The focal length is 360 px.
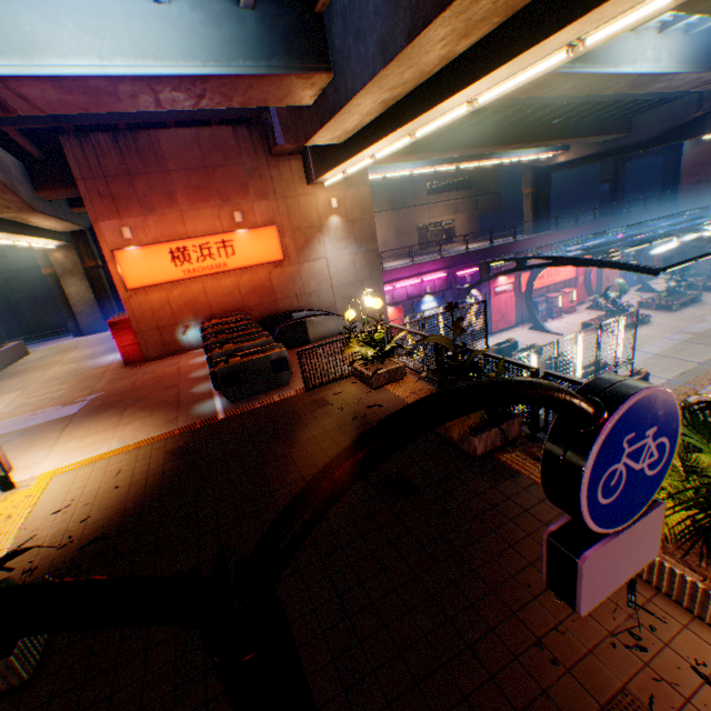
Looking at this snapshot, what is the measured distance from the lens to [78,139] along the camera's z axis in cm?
1302

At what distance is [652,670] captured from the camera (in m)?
2.98

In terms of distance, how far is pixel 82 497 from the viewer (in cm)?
676

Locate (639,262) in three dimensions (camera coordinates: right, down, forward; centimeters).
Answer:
(2872, -939, 3597)

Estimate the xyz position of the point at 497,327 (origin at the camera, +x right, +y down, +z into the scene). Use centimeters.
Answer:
(1185, -237, 2973)

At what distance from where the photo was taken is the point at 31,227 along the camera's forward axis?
17797mm

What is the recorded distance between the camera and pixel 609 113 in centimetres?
2755

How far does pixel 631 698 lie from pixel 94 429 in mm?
11558

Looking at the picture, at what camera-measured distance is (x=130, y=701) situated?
3.41 metres

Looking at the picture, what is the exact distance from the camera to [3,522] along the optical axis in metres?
6.40

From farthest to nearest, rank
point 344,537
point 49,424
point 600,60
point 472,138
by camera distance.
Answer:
point 472,138 → point 600,60 → point 49,424 → point 344,537

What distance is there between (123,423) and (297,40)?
10715mm

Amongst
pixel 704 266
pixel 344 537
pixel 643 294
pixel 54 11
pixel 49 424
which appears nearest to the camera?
pixel 344 537

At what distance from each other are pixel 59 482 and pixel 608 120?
133 feet

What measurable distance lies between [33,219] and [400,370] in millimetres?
18842

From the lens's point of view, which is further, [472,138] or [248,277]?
[472,138]

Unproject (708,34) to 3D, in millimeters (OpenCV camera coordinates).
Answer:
(14658, -13319, 14773)

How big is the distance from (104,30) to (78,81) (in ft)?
3.70

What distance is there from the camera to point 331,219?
1764 centimetres

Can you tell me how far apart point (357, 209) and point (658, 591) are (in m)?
17.7

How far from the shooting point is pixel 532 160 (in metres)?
38.5

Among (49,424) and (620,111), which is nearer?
(49,424)

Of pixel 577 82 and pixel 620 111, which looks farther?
pixel 620 111
